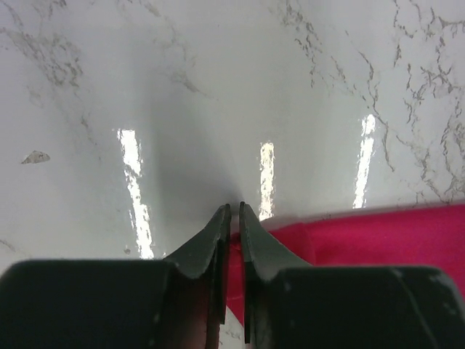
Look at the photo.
<question>teleop check: sideways distance from claw to the red cloth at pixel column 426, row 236? No need to be exact.</question>
<answer>Probably 122 millimeters to the right.</answer>
